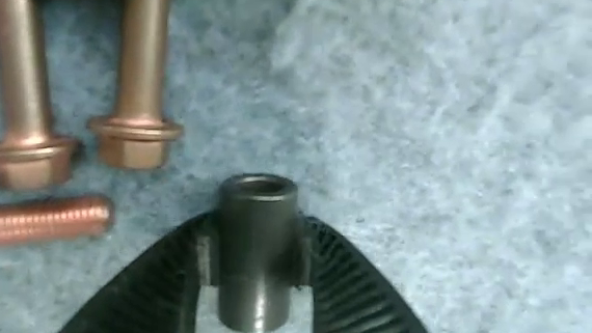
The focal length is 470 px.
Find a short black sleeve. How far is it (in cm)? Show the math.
Location: (258, 209)
Opposite edges: (200, 254), (308, 254)
Span in the image = 308 - 200 = 108 px
Actual span ≈ 2.5 cm
Distance from the camera = focal length × actual span / span in the image = 470 × 2.5 / 108 = 10.9 cm
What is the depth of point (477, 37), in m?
0.114
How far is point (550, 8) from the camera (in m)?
0.113
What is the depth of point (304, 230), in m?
0.113
